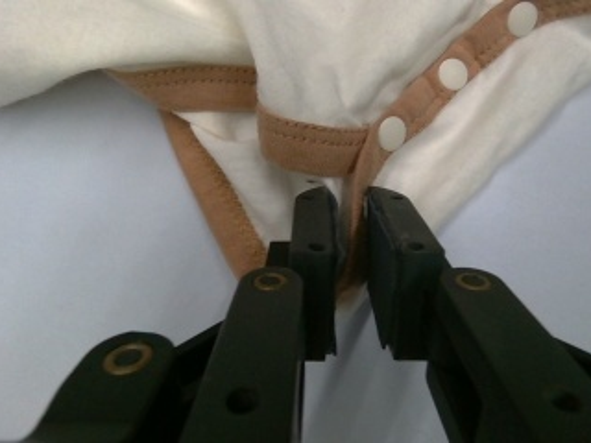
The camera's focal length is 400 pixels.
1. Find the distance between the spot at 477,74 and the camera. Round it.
Roughly 10 centimeters.
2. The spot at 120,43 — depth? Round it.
9 centimeters or so.
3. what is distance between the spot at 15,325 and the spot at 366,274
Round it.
Looks like 10 centimeters.
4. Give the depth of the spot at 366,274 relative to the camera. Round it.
Roughly 10 centimeters.
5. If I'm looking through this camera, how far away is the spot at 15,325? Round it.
That's 11 centimeters.
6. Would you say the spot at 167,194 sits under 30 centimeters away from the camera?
Yep
